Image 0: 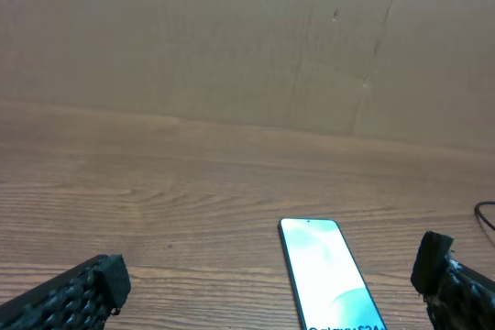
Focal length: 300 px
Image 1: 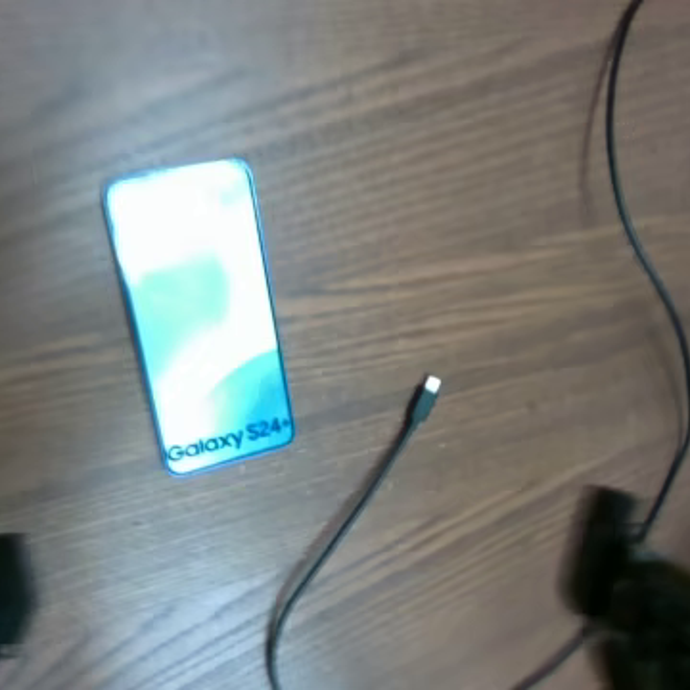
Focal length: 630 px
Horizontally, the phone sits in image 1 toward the left.
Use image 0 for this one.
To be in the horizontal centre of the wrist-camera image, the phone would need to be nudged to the left.
